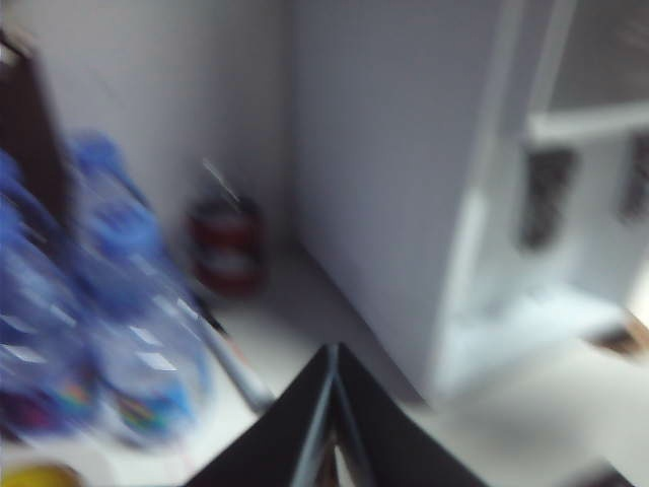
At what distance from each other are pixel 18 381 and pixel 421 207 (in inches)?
11.05

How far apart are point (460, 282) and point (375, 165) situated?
0.339 ft

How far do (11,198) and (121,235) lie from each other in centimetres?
11.8

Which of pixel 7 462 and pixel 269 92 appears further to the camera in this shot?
pixel 269 92

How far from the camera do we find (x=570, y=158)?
0.304m

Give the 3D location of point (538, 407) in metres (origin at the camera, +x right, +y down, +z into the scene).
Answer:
(0.168, 0.132, 0.377)

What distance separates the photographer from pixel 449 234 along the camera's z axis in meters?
0.276

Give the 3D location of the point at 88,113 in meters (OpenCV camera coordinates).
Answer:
(-0.194, -0.105, 0.367)

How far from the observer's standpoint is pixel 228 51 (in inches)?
15.22

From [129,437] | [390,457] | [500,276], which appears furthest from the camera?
[500,276]

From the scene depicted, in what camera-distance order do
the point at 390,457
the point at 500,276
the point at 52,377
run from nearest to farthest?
the point at 390,457 < the point at 52,377 < the point at 500,276

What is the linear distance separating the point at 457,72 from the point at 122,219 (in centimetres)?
21.8

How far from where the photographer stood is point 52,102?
35.3cm

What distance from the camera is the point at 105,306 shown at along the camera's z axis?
0.909 feet

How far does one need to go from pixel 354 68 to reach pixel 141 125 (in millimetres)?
189

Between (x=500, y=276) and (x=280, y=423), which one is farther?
(x=500, y=276)

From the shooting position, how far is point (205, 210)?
16.42 inches

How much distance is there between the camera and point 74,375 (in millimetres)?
303

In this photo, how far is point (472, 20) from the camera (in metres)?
0.223

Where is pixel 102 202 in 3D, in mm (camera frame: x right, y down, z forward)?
(-156, -29, 314)

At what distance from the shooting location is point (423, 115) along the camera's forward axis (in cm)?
27.1

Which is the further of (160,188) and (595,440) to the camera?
(160,188)

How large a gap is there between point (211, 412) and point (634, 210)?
364mm
